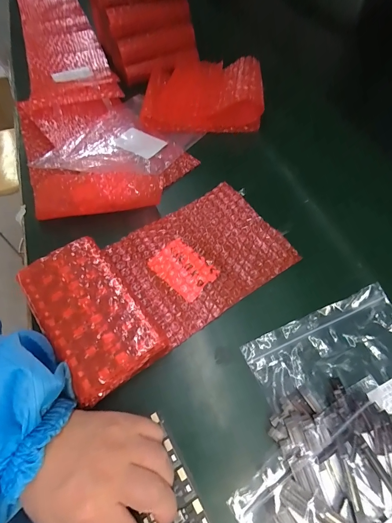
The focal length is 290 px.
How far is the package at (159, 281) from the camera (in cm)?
30.8
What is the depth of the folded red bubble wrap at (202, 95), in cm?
47.8
